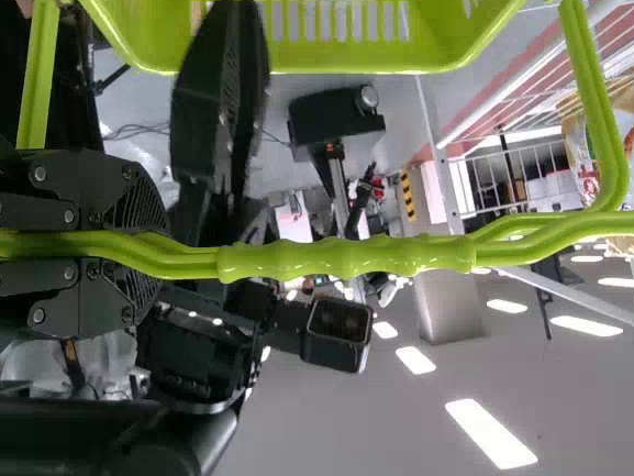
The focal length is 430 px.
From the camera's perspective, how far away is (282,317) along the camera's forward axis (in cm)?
31.1

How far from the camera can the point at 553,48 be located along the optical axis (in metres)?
0.321

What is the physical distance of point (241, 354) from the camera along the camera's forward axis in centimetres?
32.9

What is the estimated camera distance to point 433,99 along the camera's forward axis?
2.013 feet

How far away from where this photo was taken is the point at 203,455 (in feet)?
1.103

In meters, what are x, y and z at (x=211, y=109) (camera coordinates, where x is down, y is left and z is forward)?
(-0.058, 0.047, 0.194)

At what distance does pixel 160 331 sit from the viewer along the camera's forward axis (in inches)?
13.15

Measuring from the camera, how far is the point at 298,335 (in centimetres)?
30.3

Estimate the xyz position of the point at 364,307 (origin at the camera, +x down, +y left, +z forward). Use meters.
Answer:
(0.051, -0.035, 0.320)

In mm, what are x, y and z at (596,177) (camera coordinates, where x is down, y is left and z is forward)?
(-76, -352, 542)

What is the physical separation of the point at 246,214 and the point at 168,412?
187 mm

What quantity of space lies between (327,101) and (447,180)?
7.223 feet

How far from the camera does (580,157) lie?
555mm

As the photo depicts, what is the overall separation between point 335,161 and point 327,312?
2.625 meters

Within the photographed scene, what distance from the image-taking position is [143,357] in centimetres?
34.0

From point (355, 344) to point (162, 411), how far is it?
0.591 feet
